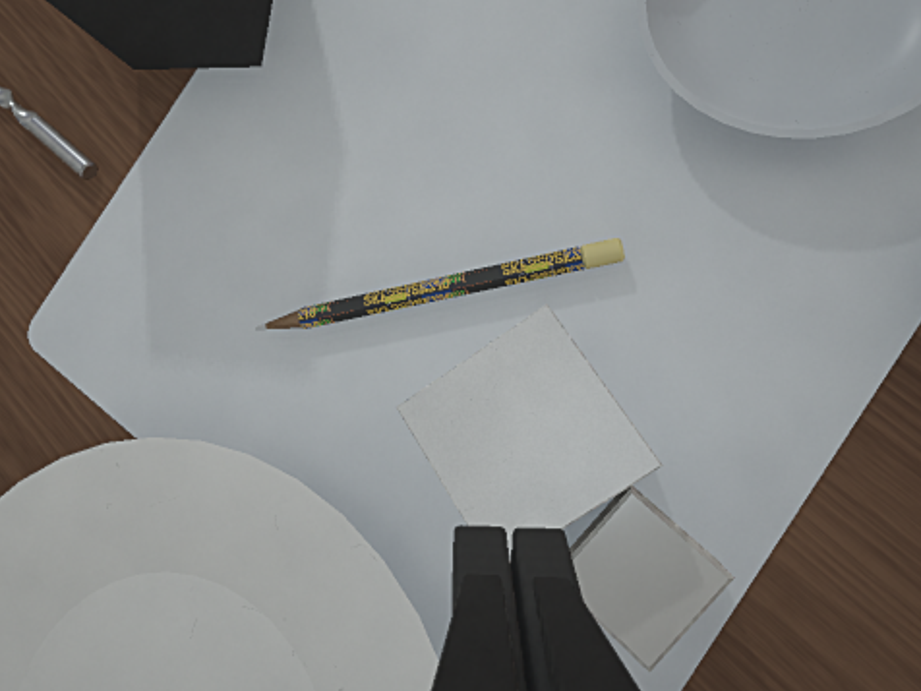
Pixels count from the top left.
range to the block at (527,432) from gripper tips (mm) ... 89
wrist image vertical delta from the gripper axis to the plate at (157,635) (mm) ... down 126
fingertips nearer the drill bit or the pencil ... pencil
gripper advance to level with the plate at (157,635) (mm) ... 123
left or right from the fingertips to the cube at (645,575) ... right
